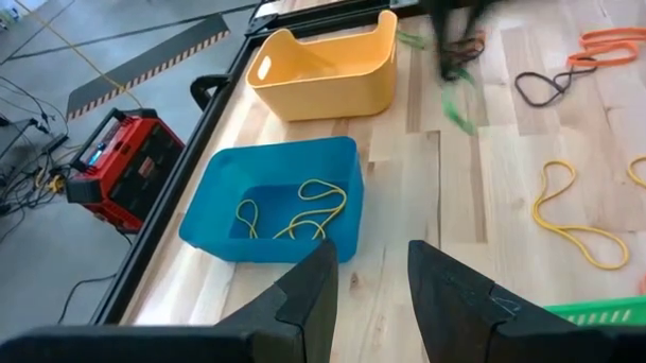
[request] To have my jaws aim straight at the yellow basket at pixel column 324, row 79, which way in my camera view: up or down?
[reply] Up
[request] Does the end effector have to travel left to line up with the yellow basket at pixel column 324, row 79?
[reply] Yes
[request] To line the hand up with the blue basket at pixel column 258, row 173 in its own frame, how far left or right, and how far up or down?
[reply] Left: 119 millimetres, down: 69 millimetres
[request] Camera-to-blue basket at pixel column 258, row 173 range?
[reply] 438 millimetres
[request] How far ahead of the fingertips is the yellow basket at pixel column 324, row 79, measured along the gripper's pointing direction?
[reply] 348 millimetres
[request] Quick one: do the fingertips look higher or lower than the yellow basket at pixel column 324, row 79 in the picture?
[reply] Lower
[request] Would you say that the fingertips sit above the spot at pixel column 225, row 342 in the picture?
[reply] Yes
